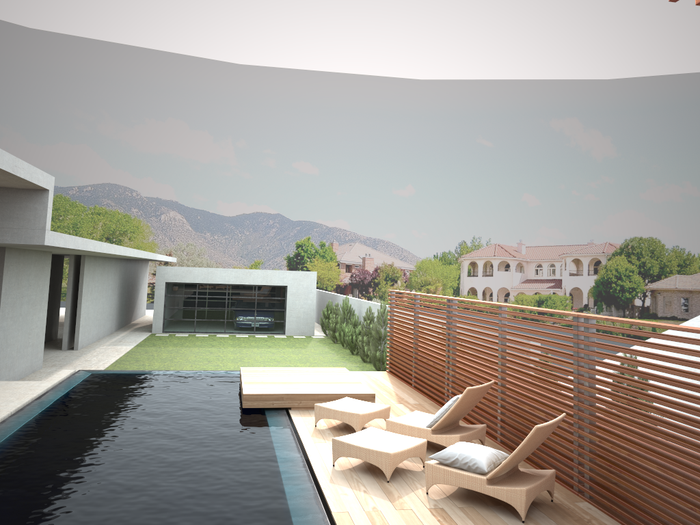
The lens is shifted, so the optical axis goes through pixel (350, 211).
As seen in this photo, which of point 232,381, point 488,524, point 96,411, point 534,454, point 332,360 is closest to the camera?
point 488,524

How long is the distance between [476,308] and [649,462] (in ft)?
12.0

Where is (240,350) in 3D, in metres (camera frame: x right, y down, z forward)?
(-3.70, 4.70, 20.49)

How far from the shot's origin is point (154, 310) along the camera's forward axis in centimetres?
2517

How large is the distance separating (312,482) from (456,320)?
3.97 metres

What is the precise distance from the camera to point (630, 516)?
5077 mm

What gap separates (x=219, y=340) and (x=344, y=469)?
1795 centimetres

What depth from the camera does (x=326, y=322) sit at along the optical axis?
25153 mm

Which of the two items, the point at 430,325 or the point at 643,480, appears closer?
the point at 643,480

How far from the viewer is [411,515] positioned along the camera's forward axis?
5209 millimetres

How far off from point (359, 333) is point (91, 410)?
495 inches

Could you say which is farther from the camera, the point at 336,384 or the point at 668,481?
the point at 336,384

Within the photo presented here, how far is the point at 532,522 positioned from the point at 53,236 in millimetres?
8843

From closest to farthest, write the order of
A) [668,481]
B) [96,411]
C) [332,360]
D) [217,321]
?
[668,481] < [96,411] < [332,360] < [217,321]

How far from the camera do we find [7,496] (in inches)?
210

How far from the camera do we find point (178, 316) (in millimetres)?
25465

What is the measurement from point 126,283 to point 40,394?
18.3 metres

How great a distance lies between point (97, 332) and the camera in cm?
2165

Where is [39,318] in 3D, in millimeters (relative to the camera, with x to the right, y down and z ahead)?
(-7638, 2633, 14851)

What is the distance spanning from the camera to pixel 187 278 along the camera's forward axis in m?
25.6

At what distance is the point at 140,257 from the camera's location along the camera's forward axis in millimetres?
20748

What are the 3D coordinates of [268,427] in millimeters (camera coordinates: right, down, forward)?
(-1072, 2855, 7993)
